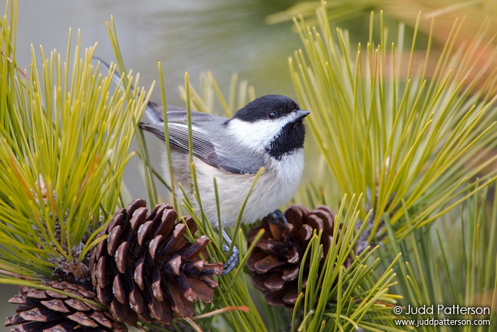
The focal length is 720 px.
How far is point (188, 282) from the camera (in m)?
0.294
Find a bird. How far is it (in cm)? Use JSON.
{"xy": [235, 158], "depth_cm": 40.8}
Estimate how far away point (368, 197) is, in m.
0.354
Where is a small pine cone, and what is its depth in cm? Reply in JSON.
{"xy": [151, 266], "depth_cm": 29.3}
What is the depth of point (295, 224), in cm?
33.8
